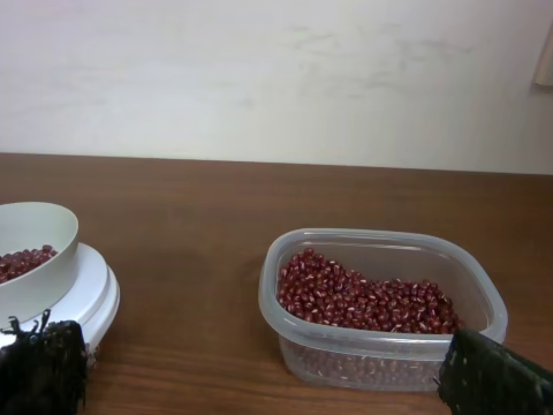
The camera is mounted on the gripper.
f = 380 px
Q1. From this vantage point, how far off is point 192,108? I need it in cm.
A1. roughly 59.5 cm

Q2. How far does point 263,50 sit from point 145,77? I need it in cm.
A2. roughly 18.9 cm

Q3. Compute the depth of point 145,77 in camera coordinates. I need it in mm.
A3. roughly 576 mm

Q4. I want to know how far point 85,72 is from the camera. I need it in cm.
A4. roughly 57.7 cm

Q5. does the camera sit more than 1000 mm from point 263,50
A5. no

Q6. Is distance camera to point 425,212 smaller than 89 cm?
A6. yes

